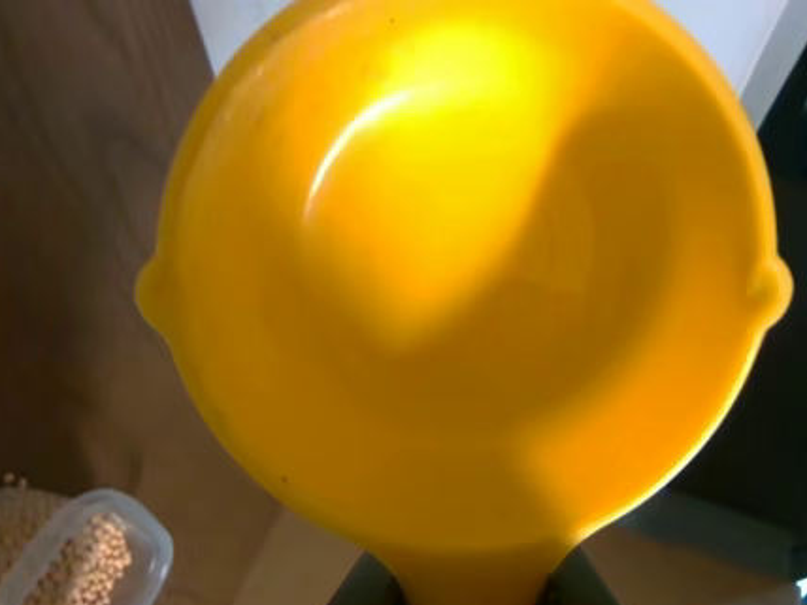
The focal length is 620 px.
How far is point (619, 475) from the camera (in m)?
0.078
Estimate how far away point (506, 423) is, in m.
0.090
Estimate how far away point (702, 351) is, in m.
0.079
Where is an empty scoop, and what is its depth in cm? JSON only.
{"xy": [466, 264], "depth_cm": 9.1}
